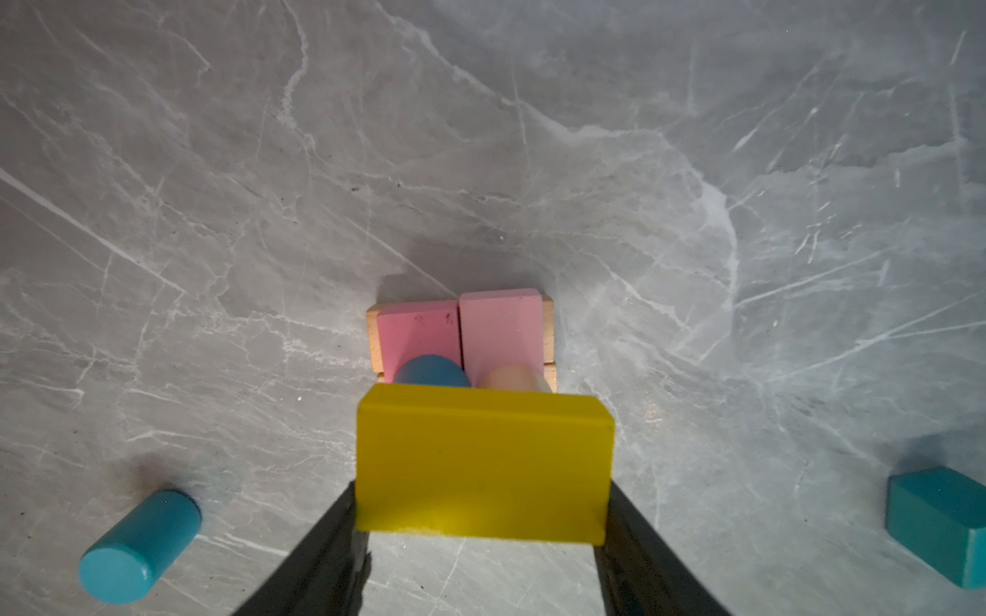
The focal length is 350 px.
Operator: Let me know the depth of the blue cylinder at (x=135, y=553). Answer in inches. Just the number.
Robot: 6
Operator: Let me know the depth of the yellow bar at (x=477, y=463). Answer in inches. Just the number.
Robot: 3
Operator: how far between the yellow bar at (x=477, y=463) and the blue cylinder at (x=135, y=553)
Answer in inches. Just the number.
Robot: 7
